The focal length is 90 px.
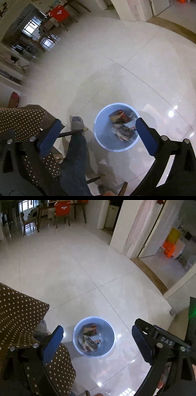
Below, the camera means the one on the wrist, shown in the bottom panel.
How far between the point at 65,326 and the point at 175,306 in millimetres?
1373

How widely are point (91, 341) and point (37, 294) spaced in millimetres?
664

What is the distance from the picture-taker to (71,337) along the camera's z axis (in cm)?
64.9

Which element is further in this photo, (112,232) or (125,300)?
(112,232)

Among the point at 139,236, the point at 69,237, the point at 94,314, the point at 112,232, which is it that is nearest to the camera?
the point at 94,314

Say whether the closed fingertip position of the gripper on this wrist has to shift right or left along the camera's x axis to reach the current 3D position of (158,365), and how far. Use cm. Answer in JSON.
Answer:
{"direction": "right", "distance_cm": 4.4}

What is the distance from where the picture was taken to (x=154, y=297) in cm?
102.0

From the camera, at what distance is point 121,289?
0.975 metres

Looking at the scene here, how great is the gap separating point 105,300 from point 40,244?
5.025 feet

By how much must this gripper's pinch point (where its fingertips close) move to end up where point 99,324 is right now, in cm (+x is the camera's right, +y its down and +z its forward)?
(1.5, 13.6, 47.3)

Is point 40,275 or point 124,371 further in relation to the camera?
point 40,275

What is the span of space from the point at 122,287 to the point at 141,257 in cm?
93.8

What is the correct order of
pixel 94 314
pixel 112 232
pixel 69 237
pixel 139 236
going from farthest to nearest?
1. pixel 112 232
2. pixel 69 237
3. pixel 139 236
4. pixel 94 314

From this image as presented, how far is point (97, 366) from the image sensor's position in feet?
1.854

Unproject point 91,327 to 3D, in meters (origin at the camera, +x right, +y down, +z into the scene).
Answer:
(-0.043, 0.200, 0.614)

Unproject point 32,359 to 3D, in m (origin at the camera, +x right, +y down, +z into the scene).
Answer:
(-0.049, 0.046, 0.045)

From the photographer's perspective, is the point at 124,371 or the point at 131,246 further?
the point at 131,246

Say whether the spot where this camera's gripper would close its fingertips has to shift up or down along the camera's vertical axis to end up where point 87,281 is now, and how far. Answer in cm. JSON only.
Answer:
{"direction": "up", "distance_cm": 21.4}

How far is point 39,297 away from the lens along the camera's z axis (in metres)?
0.765

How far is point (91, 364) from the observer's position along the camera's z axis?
568 millimetres

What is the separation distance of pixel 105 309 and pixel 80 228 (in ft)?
6.934

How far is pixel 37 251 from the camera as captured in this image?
3.637 feet

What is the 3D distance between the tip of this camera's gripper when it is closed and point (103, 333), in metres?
0.573

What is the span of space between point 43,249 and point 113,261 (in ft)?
3.721

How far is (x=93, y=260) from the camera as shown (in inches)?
44.95

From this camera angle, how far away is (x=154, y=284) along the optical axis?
1.148 metres

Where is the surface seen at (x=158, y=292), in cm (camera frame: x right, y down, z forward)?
(83.3, -8.0, 108.6)
